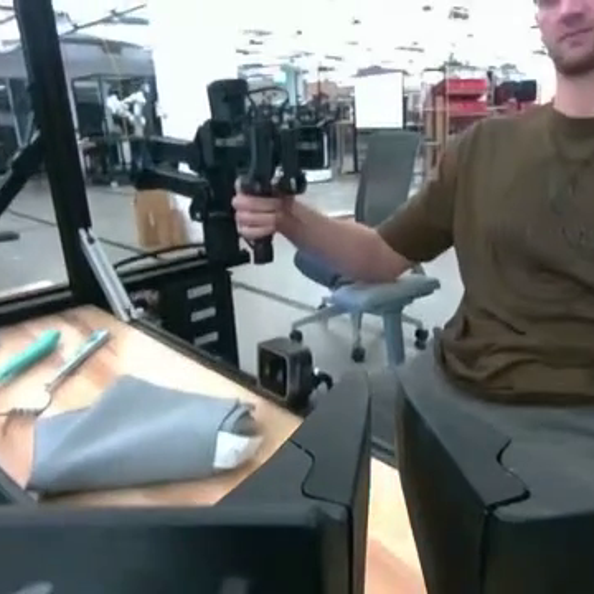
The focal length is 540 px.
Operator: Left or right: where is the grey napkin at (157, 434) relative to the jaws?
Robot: left
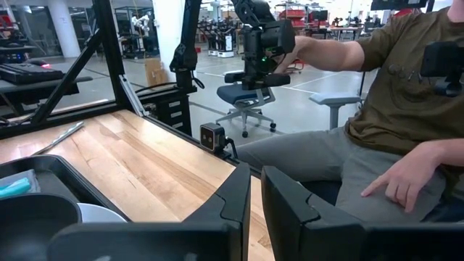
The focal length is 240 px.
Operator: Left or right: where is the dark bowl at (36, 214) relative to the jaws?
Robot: left
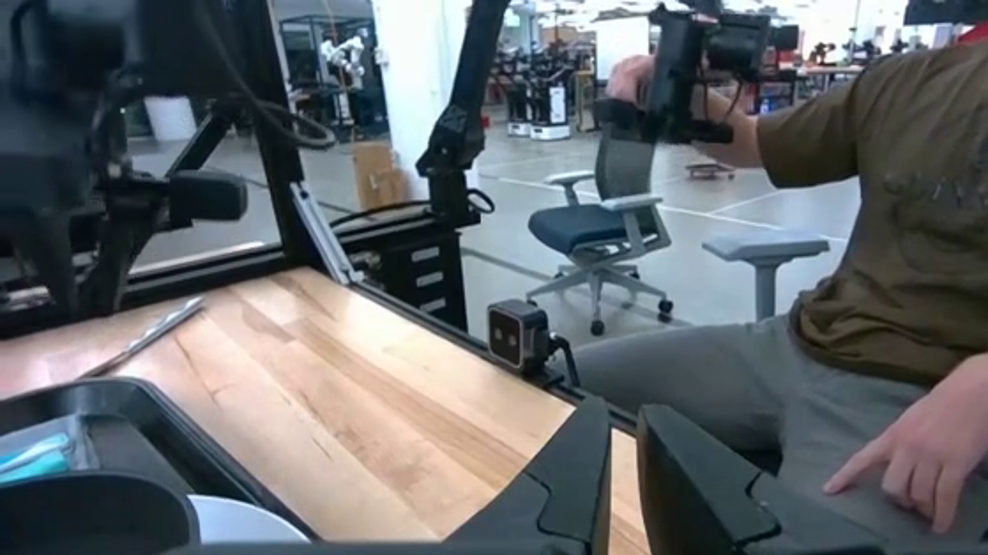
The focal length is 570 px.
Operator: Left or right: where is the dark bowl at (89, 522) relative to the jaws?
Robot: left
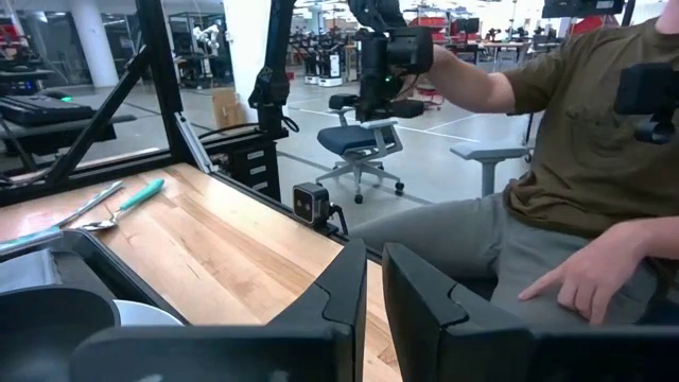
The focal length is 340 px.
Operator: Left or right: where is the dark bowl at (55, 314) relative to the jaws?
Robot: left
